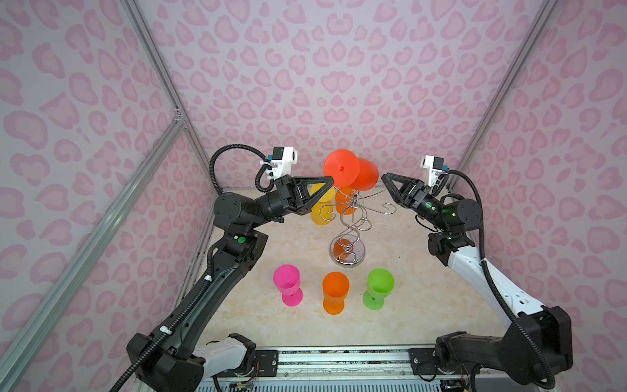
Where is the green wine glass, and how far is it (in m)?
(381, 283), 0.807 m
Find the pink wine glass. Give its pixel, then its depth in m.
(286, 278), 0.792 m
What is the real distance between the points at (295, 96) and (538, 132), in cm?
82.4
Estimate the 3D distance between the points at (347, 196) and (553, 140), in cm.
63.3
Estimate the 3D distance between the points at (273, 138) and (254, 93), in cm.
19.8
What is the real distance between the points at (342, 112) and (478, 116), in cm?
55.1
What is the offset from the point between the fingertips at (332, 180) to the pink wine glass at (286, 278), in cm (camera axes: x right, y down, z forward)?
-13.5, 28.2, 30.0
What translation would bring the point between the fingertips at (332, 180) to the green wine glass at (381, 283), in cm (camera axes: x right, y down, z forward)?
17.5, 30.4, 31.5
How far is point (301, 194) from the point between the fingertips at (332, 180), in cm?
6.7
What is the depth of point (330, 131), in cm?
103.1
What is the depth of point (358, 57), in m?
0.827
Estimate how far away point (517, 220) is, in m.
0.870
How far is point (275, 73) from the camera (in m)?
0.861
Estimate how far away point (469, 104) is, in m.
0.943
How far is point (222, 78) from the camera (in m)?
0.864
